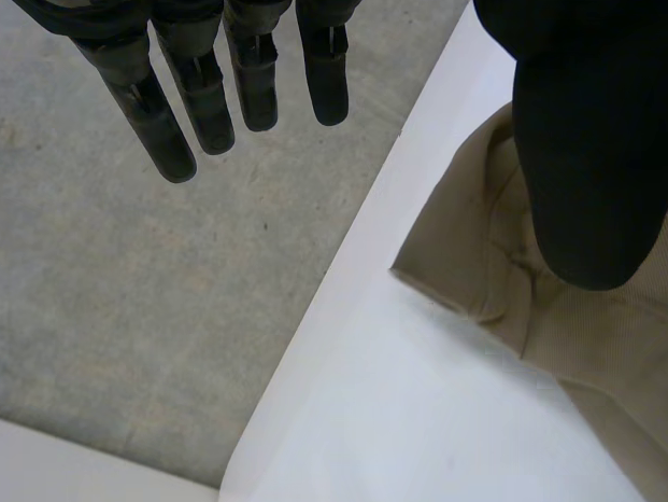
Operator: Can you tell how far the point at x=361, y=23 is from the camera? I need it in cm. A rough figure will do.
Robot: 53 centimetres
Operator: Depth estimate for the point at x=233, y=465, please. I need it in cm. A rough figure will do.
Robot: 55 centimetres
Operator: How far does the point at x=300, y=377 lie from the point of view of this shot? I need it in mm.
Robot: 461 millimetres
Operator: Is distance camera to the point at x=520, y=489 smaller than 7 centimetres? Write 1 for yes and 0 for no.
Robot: 0
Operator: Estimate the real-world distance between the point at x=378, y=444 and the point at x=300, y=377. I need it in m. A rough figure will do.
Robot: 0.22 metres
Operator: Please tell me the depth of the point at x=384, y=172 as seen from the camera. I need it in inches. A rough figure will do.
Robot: 21 inches
